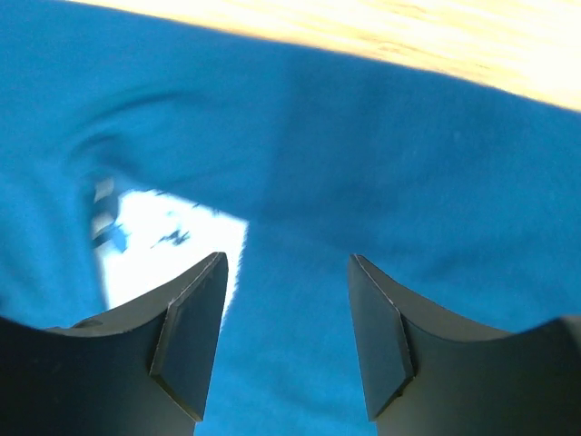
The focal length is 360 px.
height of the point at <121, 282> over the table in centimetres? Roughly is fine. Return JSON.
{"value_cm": 0}
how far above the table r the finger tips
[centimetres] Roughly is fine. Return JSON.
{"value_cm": 6}
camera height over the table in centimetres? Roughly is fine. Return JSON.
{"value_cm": 19}
